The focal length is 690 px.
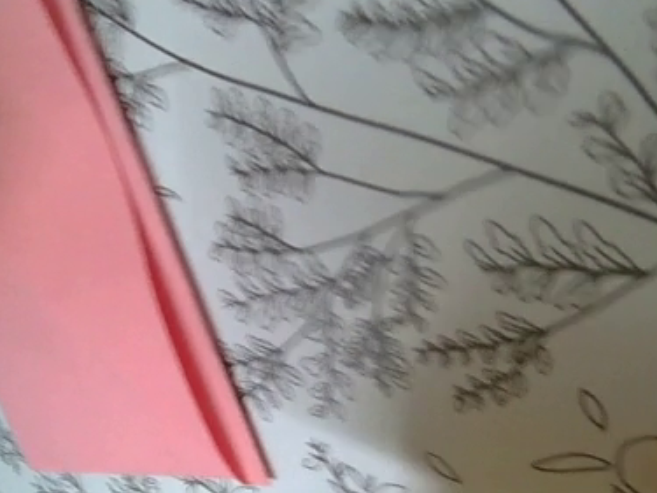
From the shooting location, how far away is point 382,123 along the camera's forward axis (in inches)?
3.23

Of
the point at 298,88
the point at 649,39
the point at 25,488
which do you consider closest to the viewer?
the point at 649,39

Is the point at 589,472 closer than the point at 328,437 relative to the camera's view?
Yes

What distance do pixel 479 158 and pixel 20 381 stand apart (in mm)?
132

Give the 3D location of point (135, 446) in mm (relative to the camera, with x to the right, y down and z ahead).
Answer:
(-40, 42, 138)

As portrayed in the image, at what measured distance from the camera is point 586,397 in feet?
0.25

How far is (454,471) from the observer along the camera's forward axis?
91mm

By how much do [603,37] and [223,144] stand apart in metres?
0.05

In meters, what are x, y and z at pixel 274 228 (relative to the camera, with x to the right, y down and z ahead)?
(-0.008, -0.002, 0.097)

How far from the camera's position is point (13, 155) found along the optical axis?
13.1cm

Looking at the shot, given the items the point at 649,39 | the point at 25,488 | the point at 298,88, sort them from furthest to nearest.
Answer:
the point at 25,488, the point at 298,88, the point at 649,39

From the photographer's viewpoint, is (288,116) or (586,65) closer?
(586,65)

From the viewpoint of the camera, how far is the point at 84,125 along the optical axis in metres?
0.12

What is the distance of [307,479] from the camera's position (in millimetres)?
110

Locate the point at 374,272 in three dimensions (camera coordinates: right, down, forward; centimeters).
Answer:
(0.6, 0.4, 8.9)

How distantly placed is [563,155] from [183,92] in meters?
0.05

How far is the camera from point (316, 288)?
0.10 m

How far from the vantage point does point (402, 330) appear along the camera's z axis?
8.9 cm

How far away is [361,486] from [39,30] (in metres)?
0.09

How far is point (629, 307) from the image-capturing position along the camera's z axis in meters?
0.07

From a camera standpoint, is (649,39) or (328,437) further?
(328,437)

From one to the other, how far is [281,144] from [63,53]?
46mm

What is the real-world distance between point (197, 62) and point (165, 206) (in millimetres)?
24
